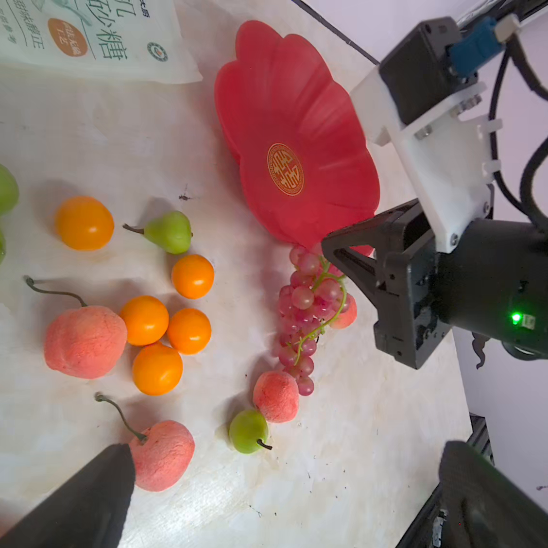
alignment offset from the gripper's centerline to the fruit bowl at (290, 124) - Right by 0.01 metres and up by 0.06 metres
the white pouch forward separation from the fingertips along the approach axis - 0.24 metres
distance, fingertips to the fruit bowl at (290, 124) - 0.39 metres
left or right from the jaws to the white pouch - Left
